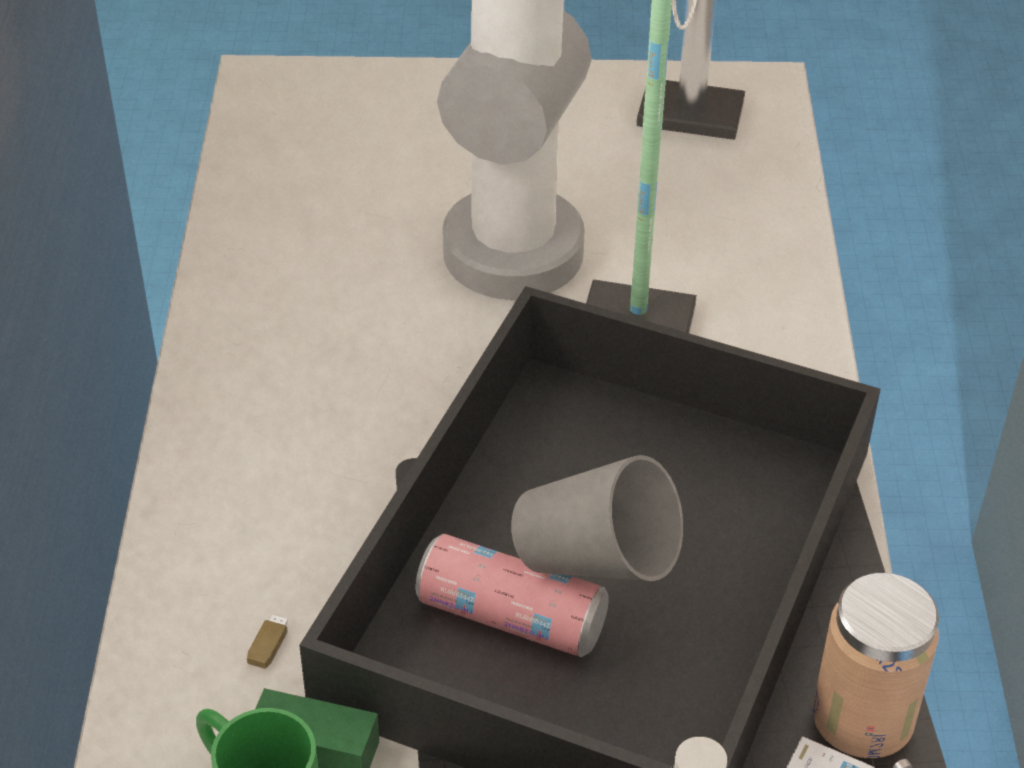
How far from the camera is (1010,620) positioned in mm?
2244

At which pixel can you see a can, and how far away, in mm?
[511, 595], 1343 mm

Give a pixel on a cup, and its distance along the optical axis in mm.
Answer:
[583, 523], 1278 mm

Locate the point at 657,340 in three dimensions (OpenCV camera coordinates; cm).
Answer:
(11.7, -3.5, 151.0)

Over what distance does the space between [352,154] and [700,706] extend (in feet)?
2.29

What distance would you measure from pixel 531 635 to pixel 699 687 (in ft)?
0.41

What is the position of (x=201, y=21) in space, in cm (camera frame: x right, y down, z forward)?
(-54.1, -63.2, 326.9)

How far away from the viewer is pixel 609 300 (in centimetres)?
162.0

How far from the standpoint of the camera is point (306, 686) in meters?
1.31

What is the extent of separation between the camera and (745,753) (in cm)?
129.1

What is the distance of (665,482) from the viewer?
1323 millimetres

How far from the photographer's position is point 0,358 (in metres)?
1.54

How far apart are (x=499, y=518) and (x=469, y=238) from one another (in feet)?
0.99

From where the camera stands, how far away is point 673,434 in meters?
1.52

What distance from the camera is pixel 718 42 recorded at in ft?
10.62

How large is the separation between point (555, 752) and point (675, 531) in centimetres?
18.4

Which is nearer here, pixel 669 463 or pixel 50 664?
pixel 669 463

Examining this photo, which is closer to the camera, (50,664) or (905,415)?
(50,664)

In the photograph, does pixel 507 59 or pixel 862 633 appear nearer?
pixel 862 633
